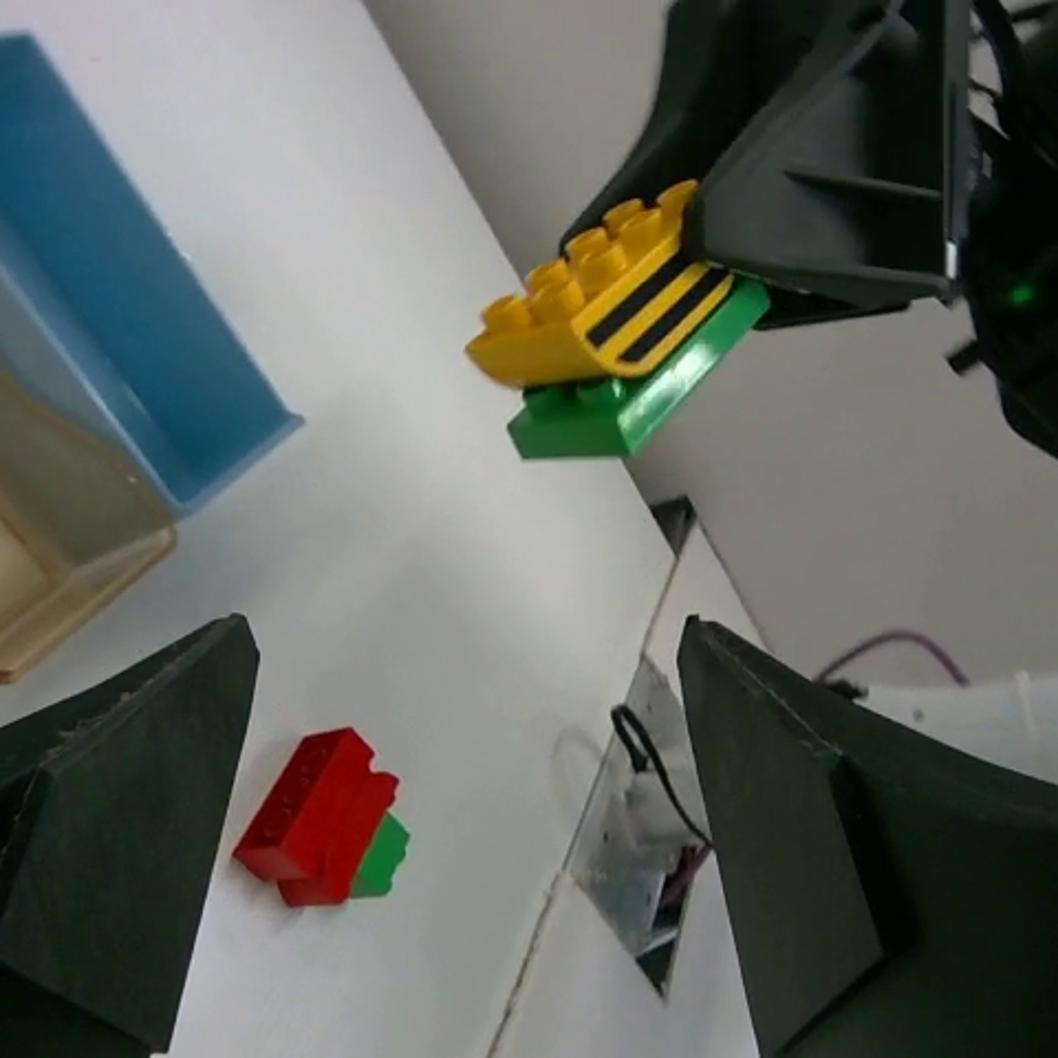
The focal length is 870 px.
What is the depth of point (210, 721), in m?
0.130
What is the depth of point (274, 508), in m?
0.424
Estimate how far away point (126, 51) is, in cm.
43.1
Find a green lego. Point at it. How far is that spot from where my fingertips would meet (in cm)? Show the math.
Where the fingertips would meet: pixel (462, 637), depth ≈ 14.9 cm
Green lego: pixel (585, 419), depth ≈ 17.3 cm
Forward = object depth − fingertip depth = 17.3 − 14.9 = 2.4 cm
Right of the fingertips ≈ 2.3 cm
Down from the fingertips ≈ -4.0 cm
Straight-line distance = √(forward² + right² + down²) = √(2.4² + 2.3² + (-4.0)²) = 5.2 cm
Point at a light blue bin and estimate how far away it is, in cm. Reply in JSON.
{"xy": [104, 320], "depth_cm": 35.8}
